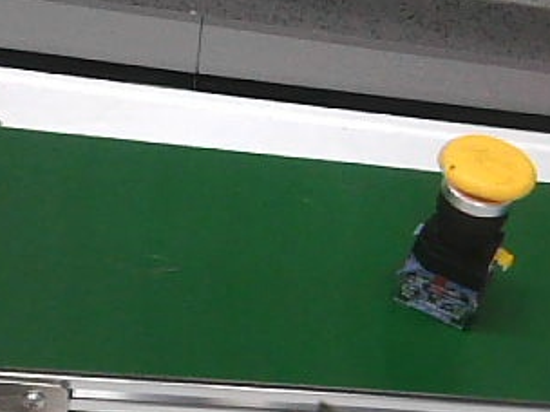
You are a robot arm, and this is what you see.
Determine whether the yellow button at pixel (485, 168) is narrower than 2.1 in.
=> Yep
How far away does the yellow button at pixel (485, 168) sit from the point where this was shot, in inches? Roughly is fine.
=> 13
